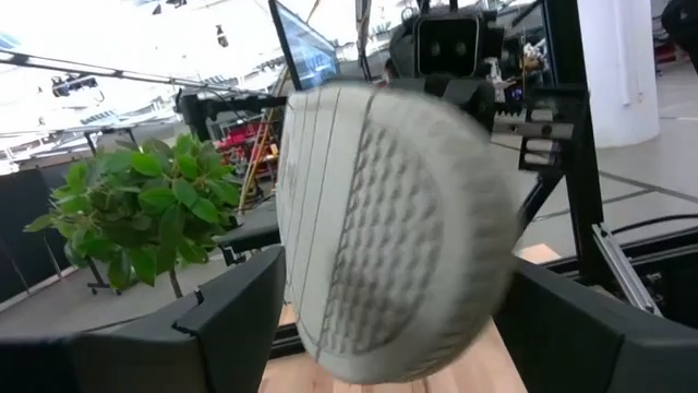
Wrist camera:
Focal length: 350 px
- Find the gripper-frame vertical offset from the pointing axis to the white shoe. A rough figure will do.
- 2 cm up
